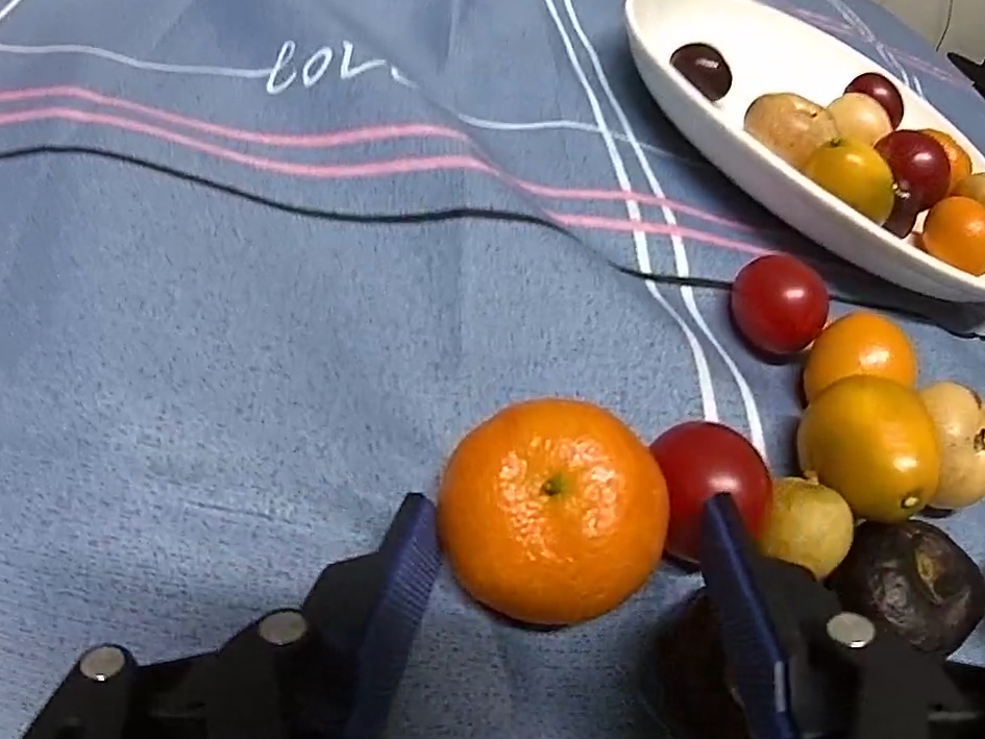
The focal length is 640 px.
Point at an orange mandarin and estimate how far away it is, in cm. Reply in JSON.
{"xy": [553, 511], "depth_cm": 10.8}
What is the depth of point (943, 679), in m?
0.066
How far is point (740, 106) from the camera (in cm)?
30.1
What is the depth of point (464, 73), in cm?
24.4
